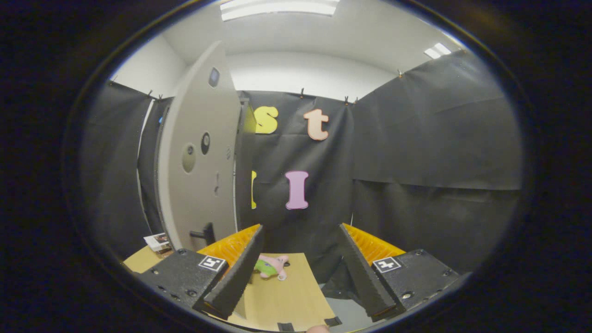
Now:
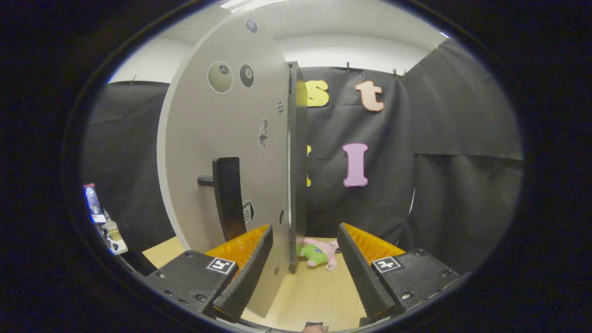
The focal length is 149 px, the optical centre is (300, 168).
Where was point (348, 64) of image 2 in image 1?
[302, 91]
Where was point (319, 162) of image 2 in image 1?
[264, 187]
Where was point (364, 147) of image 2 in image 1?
[305, 174]
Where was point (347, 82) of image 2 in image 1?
[297, 110]
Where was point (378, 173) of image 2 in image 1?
[318, 197]
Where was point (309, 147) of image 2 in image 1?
[254, 173]
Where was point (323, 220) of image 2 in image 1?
[268, 238]
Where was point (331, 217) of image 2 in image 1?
[273, 237]
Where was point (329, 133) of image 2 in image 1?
[273, 160]
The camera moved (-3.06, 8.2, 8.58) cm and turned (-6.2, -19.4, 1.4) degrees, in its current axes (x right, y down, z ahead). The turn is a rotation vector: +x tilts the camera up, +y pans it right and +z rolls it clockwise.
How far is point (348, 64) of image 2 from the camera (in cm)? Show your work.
Same point in image 1: (302, 91)
Lens distortion: too large to triangulate
Depth by eye ≈ 79.2 cm
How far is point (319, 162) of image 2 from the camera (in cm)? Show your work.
Same point in image 1: (264, 187)
Lens distortion: small
With the camera's turn undone = (264, 187) rotated by (6.2, 19.4, -1.4) degrees = (316, 171)
Disparity in y = 171 − 162 = 9 px, too small to triangulate
Depth by eye ≈ 91.7 cm
